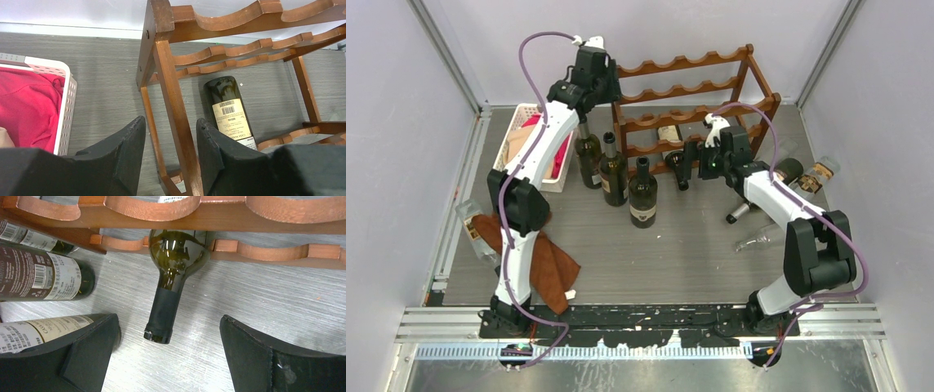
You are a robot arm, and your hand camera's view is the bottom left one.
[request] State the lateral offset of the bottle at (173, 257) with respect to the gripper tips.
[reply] Right: 0.6 centimetres
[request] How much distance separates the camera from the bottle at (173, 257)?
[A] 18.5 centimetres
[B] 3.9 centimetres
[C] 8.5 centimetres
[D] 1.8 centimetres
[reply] [A] 18.5 centimetres
